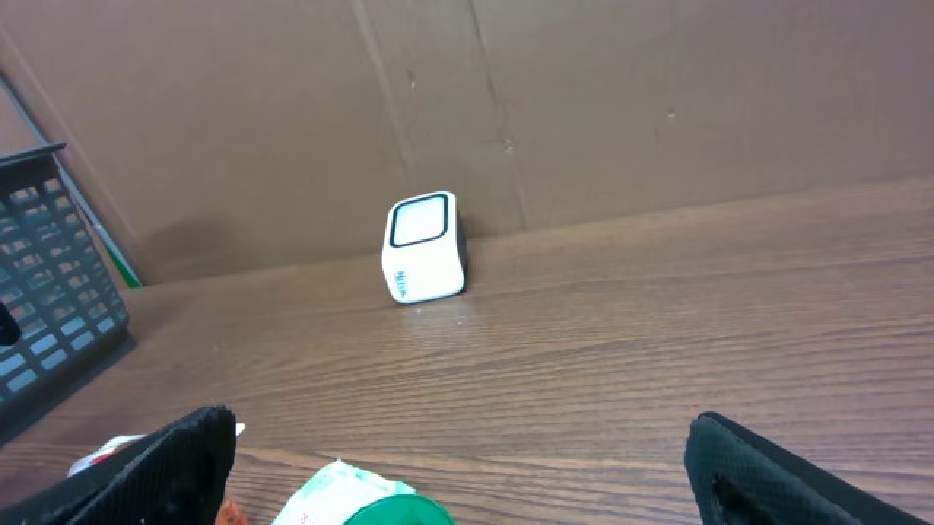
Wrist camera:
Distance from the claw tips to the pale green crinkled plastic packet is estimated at two hundred thirty-eight millimetres.
